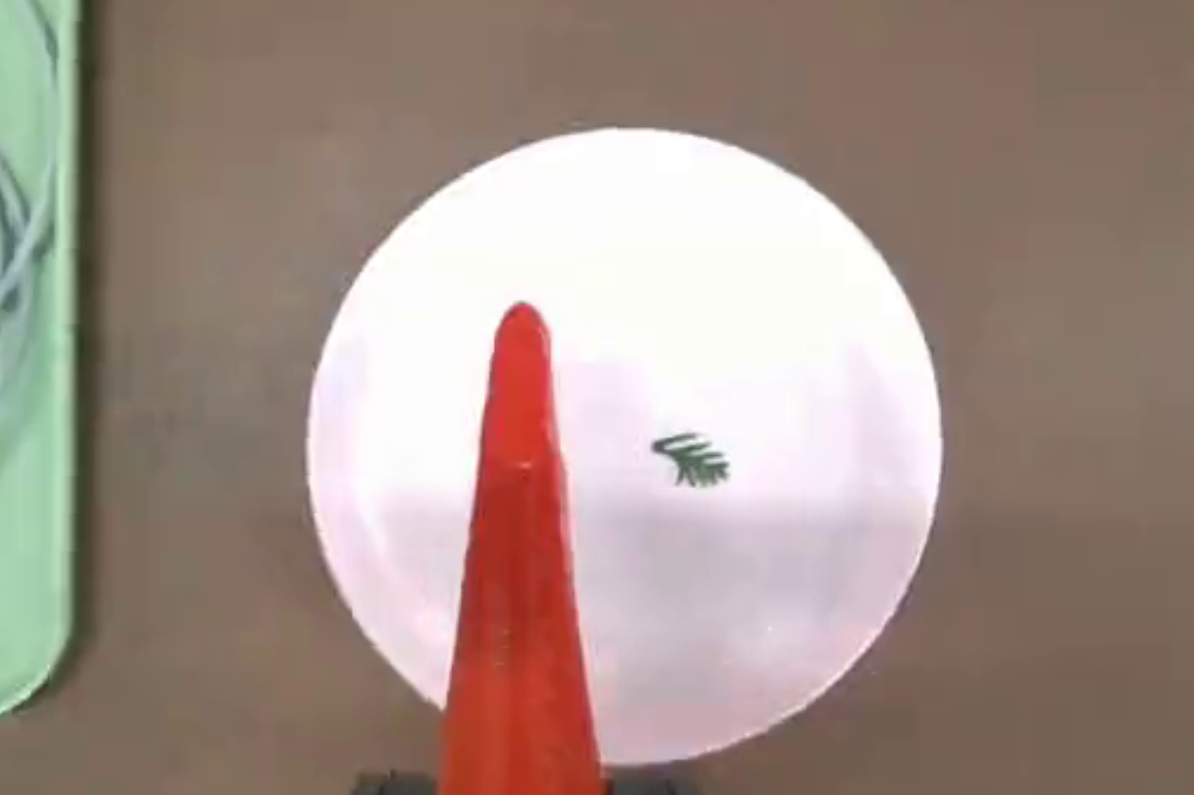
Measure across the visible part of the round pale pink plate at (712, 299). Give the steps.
Actual size ≈ 18.2 cm
Edges: (330, 339), (926, 541)
Apparent size = √((926 − 330)² + (541 − 339)²) = 629 px
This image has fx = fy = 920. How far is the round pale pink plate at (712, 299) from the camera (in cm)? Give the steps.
Depth = focal length × actual size / apparent size = 920 × 18.2 / 629 = 26.6 cm
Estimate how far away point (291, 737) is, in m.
0.286
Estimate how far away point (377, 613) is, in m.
0.267
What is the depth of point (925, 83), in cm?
27.1
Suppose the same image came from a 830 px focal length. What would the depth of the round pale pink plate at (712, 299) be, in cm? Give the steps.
Depth = focal length × actual size / apparent size = 830 × 18.2 / 629 = 24.0 cm
